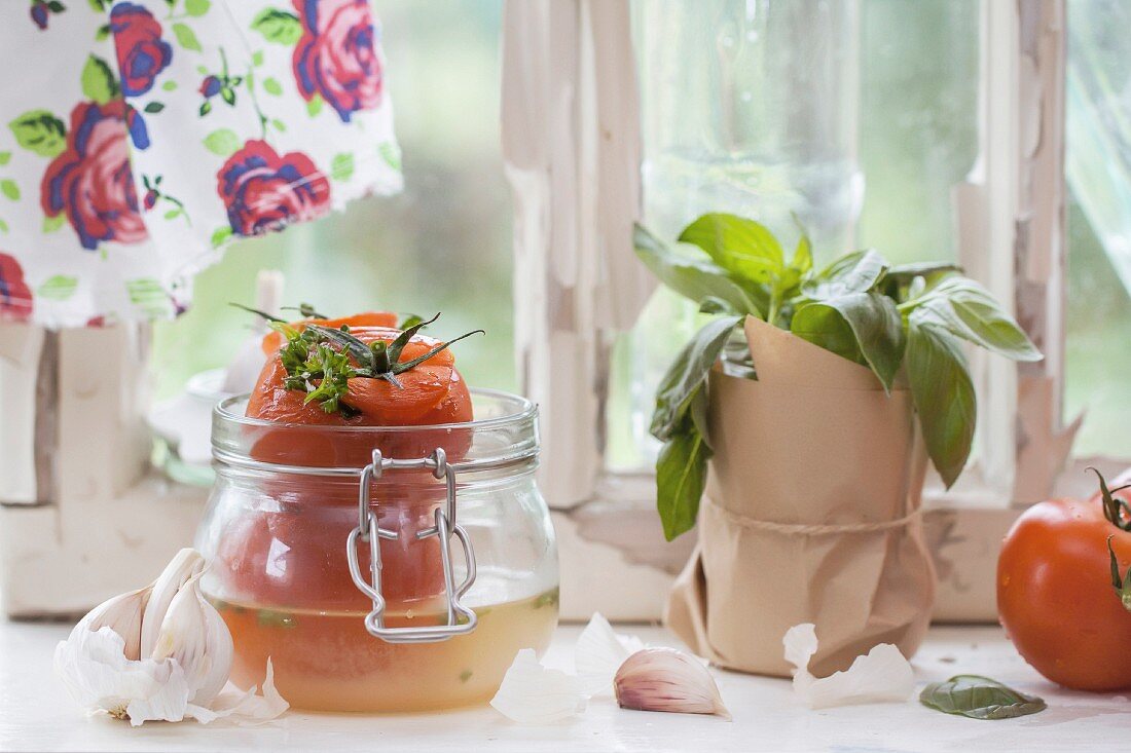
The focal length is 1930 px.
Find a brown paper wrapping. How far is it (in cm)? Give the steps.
Position in the image: (807, 515)
Edges: (788, 674), (817, 348)
Span in pixels = sqrt((817 - 788)^2 + (674 - 348)^2) = 327 px
True span ≈ 11.0 cm
Distance from the camera = focal length * true span / span in pixels = 1930 * 11.0 / 327 = 64.9 cm
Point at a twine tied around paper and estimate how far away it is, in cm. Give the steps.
Position in the image: (812, 526)
Edges: (703, 498), (918, 517)
Span in pixels = sqrt((918 - 703)^2 + (517 - 498)^2) = 216 px
True span ≈ 7.2 cm
Distance from the camera = focal length * true span / span in pixels = 1930 * 7.2 / 216 = 64.3 cm
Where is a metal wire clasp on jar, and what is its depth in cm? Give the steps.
Position in the image: (437, 529)
Edges: (398, 459), (426, 642)
Span in pixels = sqrt((426 - 398)^2 + (642 - 459)^2) = 185 px
True span ≈ 5.6 cm
Distance from the camera = focal length * true span / span in pixels = 1930 * 5.6 / 185 = 58.4 cm
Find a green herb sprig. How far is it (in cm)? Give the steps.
Position in the image: (825, 318)
Edges: (682, 349), (1021, 333)
Span in pixels = sqrt((1021 - 682)^2 + (349 - 333)^2) = 339 px
True span ≈ 11.4 cm
Distance from the camera = focal length * true span / span in pixels = 1930 * 11.4 / 339 = 64.9 cm
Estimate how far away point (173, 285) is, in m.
0.682
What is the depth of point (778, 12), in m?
0.723
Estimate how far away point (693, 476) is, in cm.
66.4
